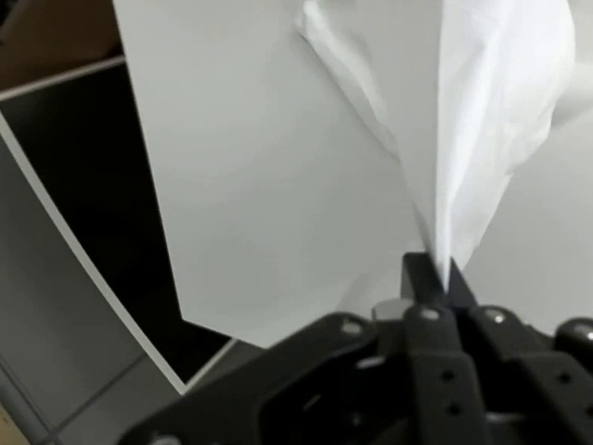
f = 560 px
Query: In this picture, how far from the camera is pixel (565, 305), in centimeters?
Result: About 46.3 centimeters.
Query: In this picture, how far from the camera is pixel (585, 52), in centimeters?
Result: About 36.1 centimeters from the camera.
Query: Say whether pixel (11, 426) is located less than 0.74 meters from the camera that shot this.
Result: No
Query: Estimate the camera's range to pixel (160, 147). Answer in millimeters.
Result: Roughly 637 millimeters from the viewpoint.
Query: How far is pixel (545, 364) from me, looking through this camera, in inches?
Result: 3.9 inches, roughly.
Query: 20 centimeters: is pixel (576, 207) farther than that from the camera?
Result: Yes
